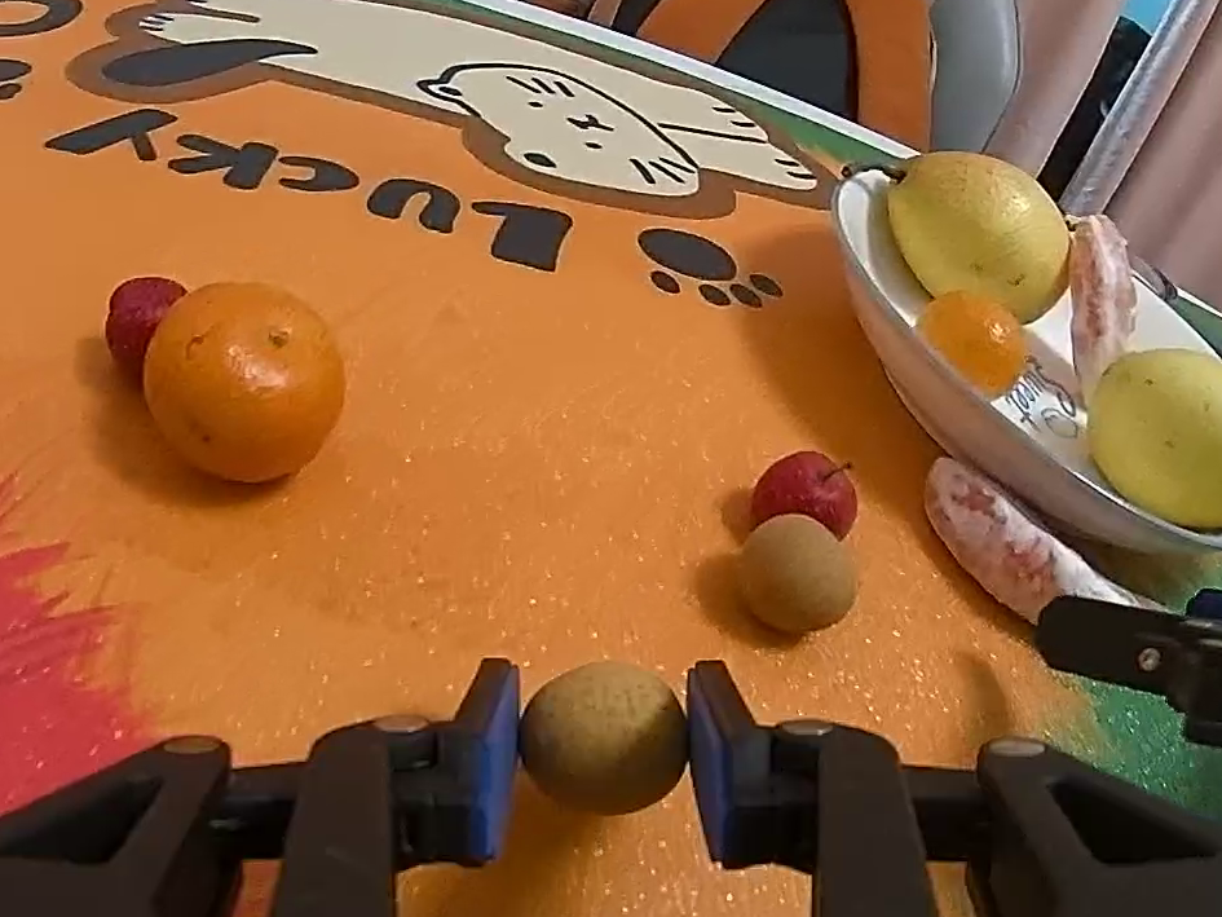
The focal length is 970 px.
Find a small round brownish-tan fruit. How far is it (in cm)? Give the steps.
Location: (604, 733)
Endpoints: (603, 662), (603, 814)
Size in the image = 814 - 662 = 152 px
True size ≈ 2.3 cm
Depth = focal length × true size / size in the image = 970 × 2.3 / 152 = 14.7 cm
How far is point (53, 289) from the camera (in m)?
0.22
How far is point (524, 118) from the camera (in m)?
0.38
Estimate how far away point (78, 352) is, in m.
0.21
